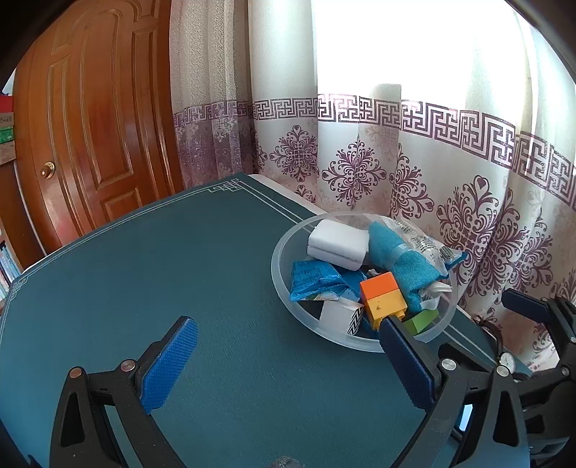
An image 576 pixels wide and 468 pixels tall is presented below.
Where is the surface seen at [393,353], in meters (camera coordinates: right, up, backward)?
(0.049, -0.048, -0.089)

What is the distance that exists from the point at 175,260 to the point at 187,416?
223 mm

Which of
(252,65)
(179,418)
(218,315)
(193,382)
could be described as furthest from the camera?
(252,65)

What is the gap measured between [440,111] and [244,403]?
1.268ft

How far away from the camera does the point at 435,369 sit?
0.060 meters

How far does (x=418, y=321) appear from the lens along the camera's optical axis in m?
0.162

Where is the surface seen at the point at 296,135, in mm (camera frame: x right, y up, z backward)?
(15, 282, -478)

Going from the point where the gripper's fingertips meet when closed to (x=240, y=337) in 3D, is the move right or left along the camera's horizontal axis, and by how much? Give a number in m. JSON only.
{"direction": "left", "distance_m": 0.049}

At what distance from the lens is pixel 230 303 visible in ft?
0.793

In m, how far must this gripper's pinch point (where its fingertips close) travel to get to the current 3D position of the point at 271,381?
0.090

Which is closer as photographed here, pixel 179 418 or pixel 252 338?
pixel 179 418

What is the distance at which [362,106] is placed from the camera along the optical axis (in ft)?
1.003

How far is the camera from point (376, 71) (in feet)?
0.872

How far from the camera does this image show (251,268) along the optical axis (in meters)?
0.286

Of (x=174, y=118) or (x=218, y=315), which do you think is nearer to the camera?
(x=218, y=315)

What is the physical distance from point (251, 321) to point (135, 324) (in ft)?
0.477

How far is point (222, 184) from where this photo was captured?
1.690ft

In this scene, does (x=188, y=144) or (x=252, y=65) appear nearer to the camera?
(x=252, y=65)

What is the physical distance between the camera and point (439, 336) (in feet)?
0.635

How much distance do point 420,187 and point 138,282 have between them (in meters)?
0.423

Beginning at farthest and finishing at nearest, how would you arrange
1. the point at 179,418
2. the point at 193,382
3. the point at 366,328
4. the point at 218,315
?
1. the point at 218,315
2. the point at 366,328
3. the point at 193,382
4. the point at 179,418

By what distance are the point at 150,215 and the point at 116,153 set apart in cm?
59.1

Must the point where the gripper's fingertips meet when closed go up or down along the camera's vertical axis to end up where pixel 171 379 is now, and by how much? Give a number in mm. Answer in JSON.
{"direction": "down", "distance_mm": 20}

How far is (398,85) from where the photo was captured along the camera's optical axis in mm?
255

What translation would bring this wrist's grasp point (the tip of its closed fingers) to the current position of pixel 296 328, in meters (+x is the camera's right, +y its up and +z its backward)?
(0.007, -0.042, -0.086)

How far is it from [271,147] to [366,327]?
0.452m

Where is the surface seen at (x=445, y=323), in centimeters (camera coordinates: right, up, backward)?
(15.2, -6.8, -16.9)
